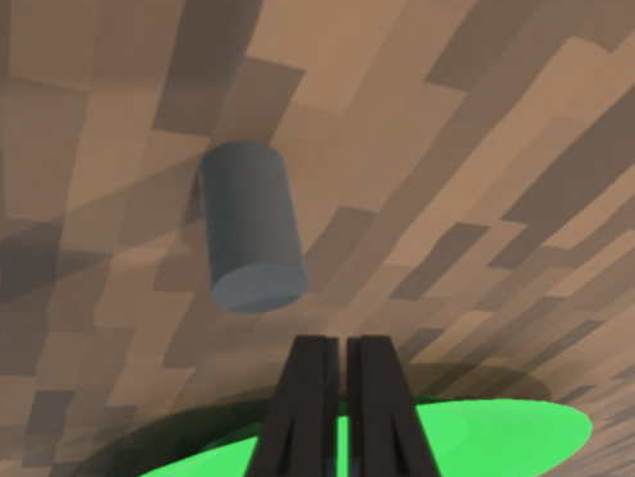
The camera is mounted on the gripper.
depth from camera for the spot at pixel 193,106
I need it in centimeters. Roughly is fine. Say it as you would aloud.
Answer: Ten centimetres
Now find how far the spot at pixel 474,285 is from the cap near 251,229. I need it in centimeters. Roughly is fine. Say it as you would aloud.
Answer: Nine centimetres
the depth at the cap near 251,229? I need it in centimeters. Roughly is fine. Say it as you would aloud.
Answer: Ten centimetres
